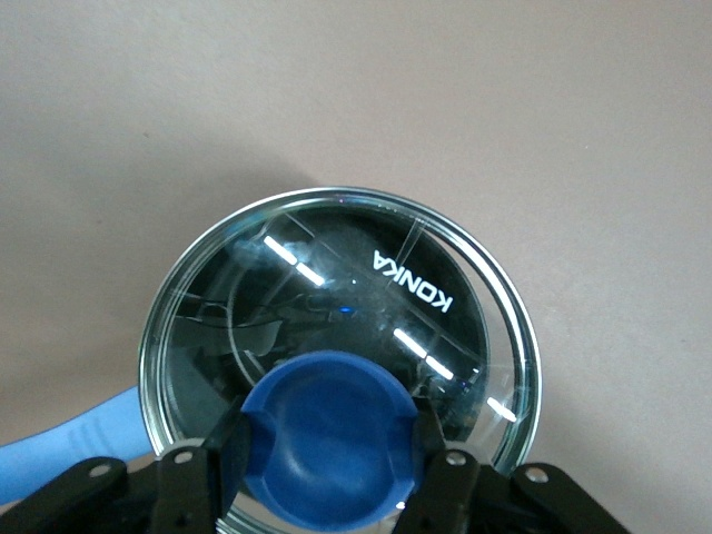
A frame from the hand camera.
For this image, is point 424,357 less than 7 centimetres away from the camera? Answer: Nope
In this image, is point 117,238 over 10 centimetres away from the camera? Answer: Yep
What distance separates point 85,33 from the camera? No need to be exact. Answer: 28 centimetres
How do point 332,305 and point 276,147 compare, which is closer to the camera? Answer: Point 332,305
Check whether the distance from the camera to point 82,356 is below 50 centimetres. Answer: Yep
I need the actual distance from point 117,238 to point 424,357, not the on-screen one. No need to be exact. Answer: 23 centimetres
